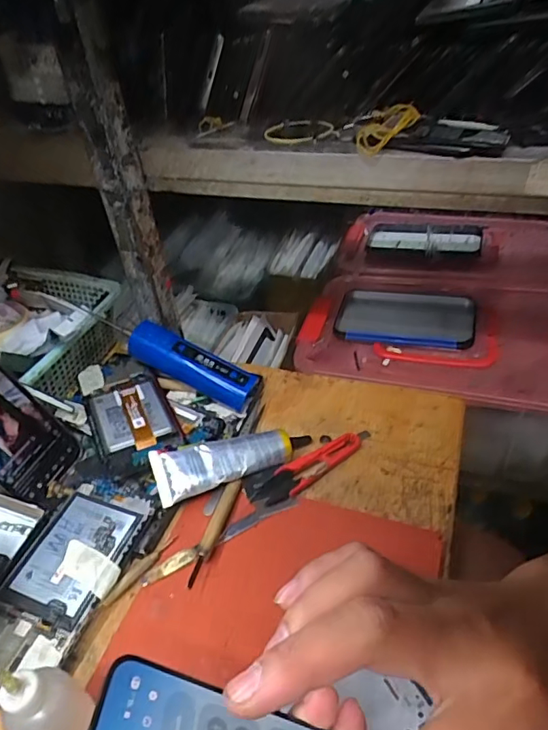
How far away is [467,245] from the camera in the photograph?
668 millimetres

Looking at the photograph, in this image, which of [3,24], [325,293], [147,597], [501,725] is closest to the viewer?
[501,725]

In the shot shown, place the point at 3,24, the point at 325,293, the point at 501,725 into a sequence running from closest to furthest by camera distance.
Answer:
the point at 501,725 → the point at 3,24 → the point at 325,293

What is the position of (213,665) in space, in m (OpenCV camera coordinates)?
(-0.039, 0.193, 0.330)

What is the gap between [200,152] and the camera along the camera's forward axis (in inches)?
15.94

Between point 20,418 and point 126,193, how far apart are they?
0.677 feet

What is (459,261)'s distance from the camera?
0.670 metres

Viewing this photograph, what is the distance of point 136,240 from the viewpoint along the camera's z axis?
1.468ft

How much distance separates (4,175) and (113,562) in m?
0.366

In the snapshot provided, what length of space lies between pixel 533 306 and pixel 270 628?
45.9 centimetres

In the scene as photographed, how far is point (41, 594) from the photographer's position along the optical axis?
35.4 cm

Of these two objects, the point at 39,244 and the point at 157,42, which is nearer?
the point at 157,42

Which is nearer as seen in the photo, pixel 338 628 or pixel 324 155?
pixel 338 628

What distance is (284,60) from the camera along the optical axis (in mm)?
394

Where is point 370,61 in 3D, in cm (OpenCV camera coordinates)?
(7.1, -22.4, 37.9)

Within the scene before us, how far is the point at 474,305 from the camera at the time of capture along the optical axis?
60.7 centimetres

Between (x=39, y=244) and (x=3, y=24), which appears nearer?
(x=3, y=24)

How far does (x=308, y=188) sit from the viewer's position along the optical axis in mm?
397

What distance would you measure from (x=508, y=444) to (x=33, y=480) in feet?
1.594

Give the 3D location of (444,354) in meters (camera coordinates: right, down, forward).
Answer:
(0.187, -0.012, 0.564)

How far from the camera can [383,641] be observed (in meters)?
0.169

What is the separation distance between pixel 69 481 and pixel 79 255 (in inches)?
19.66

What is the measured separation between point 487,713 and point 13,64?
1.779 feet
